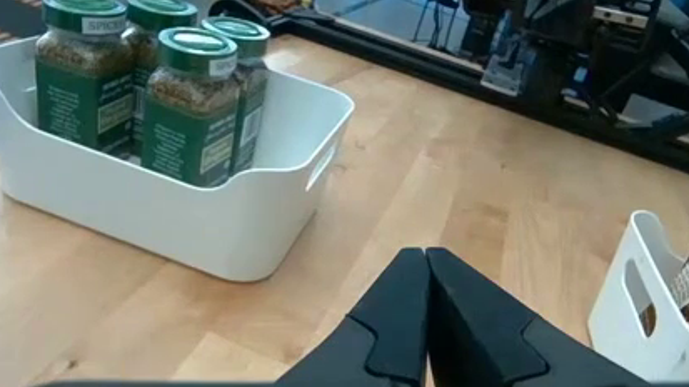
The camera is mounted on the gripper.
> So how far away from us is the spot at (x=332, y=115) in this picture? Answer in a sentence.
The camera sees the spot at (x=332, y=115) at a depth of 14.9 in.
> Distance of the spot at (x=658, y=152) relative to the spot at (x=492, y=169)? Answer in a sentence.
Taking depth into account, the spot at (x=492, y=169) and the spot at (x=658, y=152) are 11.3 in apart.
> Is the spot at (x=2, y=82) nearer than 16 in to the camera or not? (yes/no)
yes
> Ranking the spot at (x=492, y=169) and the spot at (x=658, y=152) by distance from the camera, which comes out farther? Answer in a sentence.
From the camera's viewpoint, the farther of the spot at (x=492, y=169) and the spot at (x=658, y=152) is the spot at (x=658, y=152).
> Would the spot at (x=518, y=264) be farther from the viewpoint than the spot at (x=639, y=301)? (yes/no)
yes
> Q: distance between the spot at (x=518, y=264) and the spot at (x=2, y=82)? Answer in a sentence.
The distance of the spot at (x=518, y=264) from the spot at (x=2, y=82) is about 14.0 in.
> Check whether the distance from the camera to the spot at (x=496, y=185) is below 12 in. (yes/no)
no
